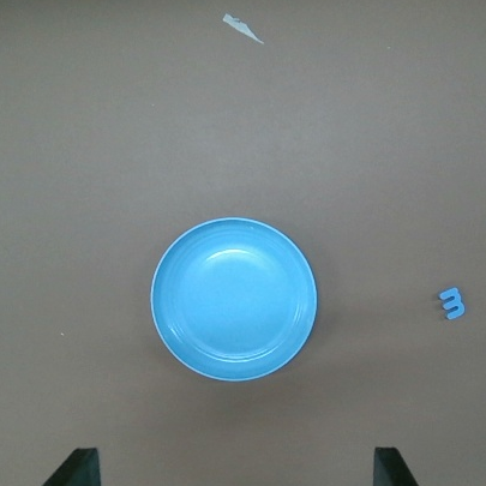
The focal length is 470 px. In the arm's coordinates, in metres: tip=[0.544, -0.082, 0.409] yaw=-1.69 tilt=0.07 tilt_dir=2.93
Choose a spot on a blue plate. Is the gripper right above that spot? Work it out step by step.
Blue plate: pixel (233, 283)
Going straight down, the gripper lands at: (261, 280)
Error right in the picture ≈ -0.034 m
Error up in the picture ≈ -0.003 m
Picture right, in the arm's axes = (cos(yaw), sin(yaw)) = (cos(-1.69), sin(-1.69)) = (-0.119, -0.993)
Picture up, in the arm's axes = (-sin(yaw), cos(yaw)) = (0.993, -0.119)
Move = error right · picture right + error up · picture up = -0.034 · (-0.119, -0.993) + (-0.003) · (0.993, -0.119) = (0.001, 0.034) m
Goal = tip + move = (0.544, -0.082) + (0.001, 0.034) = (0.545, -0.048) m
Length of the move = √(0.001² + 0.034²) = 0.034 m
Lined up (within 0.02 m)? 0.034 ≥ 0.02, so no
